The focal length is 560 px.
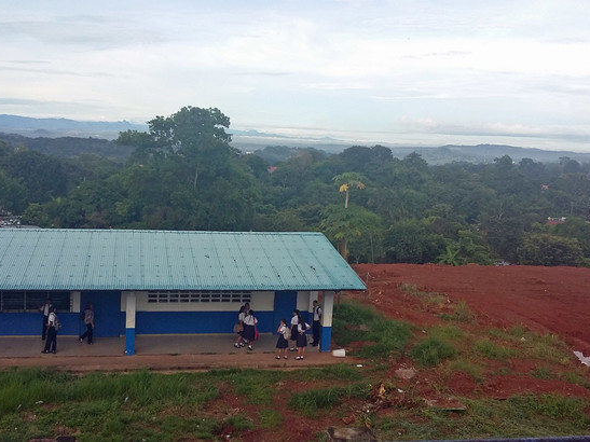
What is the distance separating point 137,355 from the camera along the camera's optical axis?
1228 centimetres

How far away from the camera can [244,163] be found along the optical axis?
61522 millimetres

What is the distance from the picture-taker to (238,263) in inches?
530

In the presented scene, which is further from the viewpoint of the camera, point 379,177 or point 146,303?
point 379,177

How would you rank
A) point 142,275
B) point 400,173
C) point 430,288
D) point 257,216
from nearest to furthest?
point 142,275, point 430,288, point 257,216, point 400,173

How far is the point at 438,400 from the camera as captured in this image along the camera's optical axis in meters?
10.9

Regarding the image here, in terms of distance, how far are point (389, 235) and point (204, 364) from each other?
2136 cm

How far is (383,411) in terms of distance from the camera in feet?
34.3

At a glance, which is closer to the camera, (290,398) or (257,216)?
(290,398)

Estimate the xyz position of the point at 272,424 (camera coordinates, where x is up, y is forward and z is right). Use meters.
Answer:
(-3.50, 9.63, -0.39)

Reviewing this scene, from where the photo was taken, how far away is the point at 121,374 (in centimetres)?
1103

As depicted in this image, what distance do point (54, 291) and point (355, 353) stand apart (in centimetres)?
725

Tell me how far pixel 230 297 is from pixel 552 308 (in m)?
11.7

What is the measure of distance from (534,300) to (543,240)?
42.6 feet

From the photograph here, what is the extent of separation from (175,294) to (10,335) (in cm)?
391

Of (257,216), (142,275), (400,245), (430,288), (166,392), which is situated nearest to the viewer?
(166,392)

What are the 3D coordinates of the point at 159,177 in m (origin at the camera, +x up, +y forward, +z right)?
(2.69, 33.99, -8.36)

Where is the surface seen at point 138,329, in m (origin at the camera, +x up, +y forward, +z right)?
(-2.64, 13.42, -3.81)

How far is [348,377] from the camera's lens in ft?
39.5

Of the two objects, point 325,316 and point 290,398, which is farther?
point 325,316

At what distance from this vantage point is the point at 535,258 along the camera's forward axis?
31646 mm

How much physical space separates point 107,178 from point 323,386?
35295mm

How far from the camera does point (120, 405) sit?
980 centimetres
